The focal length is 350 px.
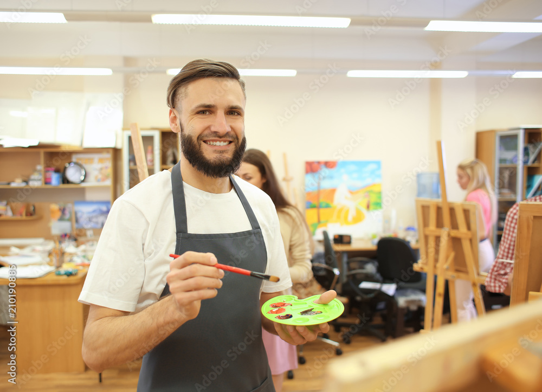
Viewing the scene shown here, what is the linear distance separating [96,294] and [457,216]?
2756mm

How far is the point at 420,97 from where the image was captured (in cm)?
622

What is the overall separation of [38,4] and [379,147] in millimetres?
5491

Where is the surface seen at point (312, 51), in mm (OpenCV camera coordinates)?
(705, -2461, 5977)

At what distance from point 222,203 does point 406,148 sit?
561cm

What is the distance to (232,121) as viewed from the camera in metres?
1.26

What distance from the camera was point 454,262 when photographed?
3.04 metres

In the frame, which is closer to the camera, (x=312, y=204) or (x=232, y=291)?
(x=232, y=291)

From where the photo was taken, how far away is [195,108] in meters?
1.22

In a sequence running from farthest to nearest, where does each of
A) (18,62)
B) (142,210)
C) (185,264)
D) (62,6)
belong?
(18,62), (62,6), (142,210), (185,264)

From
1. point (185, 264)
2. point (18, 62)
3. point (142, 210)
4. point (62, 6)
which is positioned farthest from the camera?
point (18, 62)

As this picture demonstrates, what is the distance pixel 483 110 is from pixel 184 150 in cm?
650

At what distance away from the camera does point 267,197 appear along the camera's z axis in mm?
1539

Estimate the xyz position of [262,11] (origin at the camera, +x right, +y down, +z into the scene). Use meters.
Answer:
(-0.12, -2.68, 5.09)

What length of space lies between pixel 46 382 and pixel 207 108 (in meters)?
3.40

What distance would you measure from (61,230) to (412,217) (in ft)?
19.0

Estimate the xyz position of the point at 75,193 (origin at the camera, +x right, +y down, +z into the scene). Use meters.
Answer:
(-3.15, -0.04, 5.66)

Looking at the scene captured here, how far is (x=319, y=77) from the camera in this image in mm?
6004

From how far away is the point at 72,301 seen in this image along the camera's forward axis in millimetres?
3359

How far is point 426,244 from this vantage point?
3.29m

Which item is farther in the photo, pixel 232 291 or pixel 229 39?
pixel 229 39

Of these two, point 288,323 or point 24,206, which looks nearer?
point 288,323

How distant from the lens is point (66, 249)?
170 inches
